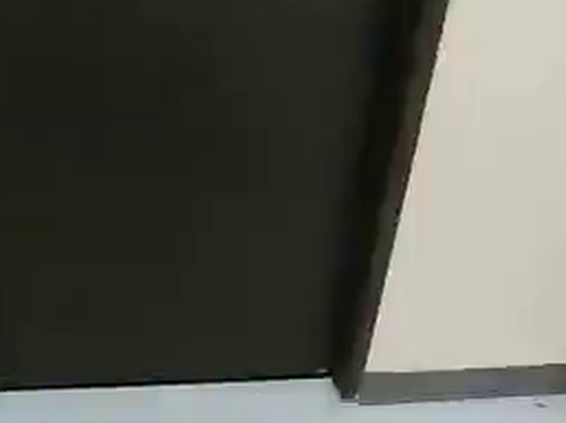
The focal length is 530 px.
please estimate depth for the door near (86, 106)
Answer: Approximately 0.885 metres.
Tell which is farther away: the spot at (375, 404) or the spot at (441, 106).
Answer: The spot at (375, 404).
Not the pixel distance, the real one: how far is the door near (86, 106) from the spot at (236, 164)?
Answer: Approximately 0.266 metres.
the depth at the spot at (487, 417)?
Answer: Approximately 1.218 metres.
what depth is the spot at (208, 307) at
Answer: Approximately 1.106 metres.
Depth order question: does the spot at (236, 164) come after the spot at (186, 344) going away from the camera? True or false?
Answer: False.
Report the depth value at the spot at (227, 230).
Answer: Approximately 1.027 metres.
